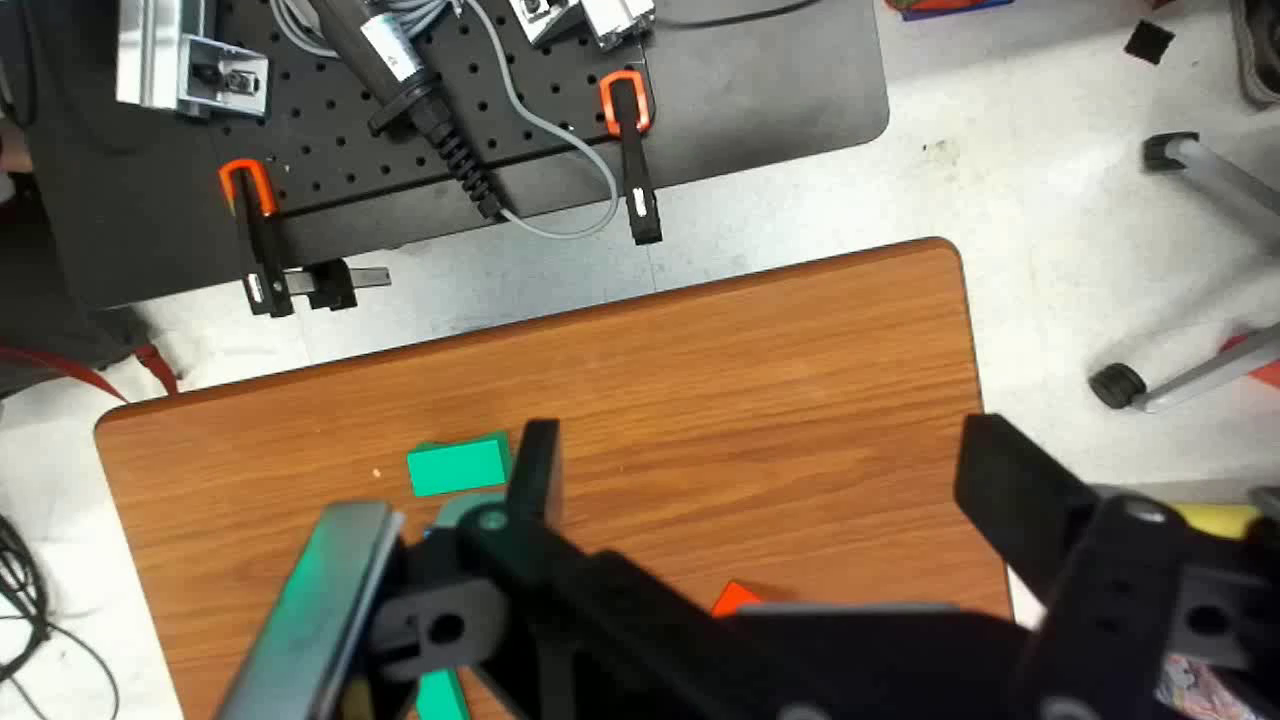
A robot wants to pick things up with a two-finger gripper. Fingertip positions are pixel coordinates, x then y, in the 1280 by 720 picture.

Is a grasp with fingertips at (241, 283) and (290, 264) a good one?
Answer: Yes

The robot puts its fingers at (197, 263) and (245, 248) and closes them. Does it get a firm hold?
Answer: No

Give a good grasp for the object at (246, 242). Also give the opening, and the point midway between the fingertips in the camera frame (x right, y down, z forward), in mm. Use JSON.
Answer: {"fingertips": [[234, 247], [280, 233]], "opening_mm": 36, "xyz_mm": [-268, -86, 514]}

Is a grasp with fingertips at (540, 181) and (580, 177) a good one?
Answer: No

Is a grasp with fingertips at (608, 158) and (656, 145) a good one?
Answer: Yes

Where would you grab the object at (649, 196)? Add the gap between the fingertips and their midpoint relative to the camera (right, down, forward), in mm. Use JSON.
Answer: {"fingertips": [[607, 157], [660, 147]], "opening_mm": 36, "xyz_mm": [-5, -140, 488]}

